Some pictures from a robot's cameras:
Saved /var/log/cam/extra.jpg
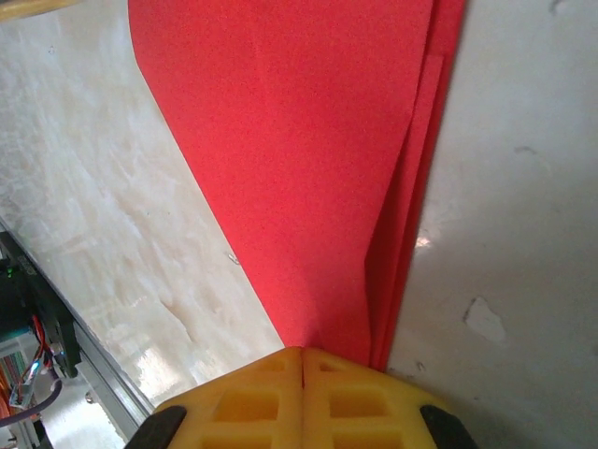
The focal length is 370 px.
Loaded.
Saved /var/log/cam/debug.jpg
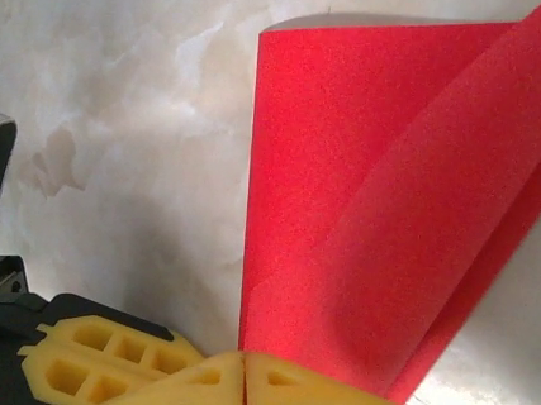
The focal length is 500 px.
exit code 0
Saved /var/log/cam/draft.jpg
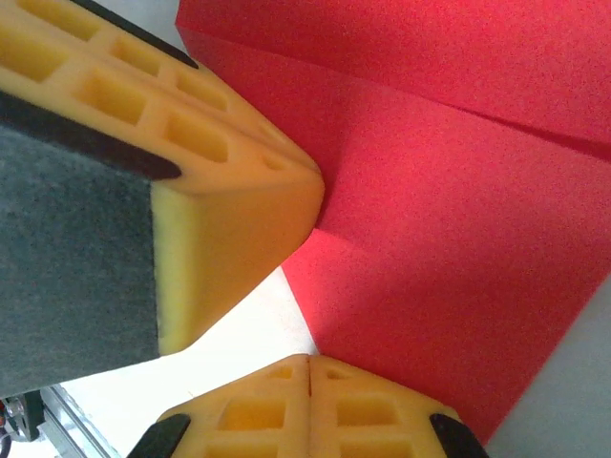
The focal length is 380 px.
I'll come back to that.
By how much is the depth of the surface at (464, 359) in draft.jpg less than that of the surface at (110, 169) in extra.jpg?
0.084 m.
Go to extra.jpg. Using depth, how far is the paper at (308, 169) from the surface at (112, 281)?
0.156 m.
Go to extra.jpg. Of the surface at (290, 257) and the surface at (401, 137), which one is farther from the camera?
The surface at (290, 257).
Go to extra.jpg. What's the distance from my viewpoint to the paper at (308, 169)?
0.077 m.
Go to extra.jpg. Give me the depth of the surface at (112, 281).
0.190 m.
